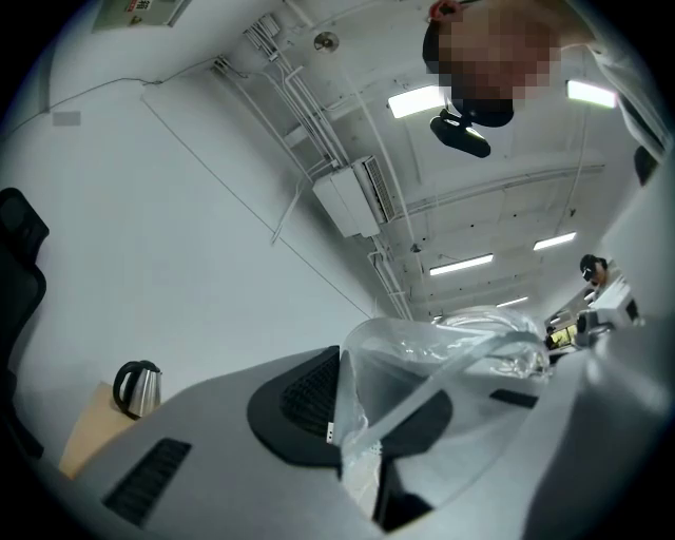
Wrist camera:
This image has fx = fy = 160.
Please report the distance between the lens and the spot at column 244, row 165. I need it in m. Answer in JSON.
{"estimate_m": 1.15}
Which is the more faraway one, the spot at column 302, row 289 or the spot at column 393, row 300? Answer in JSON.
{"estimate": "spot at column 393, row 300"}
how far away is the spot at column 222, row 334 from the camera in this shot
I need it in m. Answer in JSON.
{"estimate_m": 0.81}
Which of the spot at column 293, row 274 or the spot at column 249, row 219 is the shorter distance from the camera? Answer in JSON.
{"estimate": "spot at column 249, row 219"}
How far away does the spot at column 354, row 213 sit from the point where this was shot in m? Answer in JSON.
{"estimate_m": 1.96}
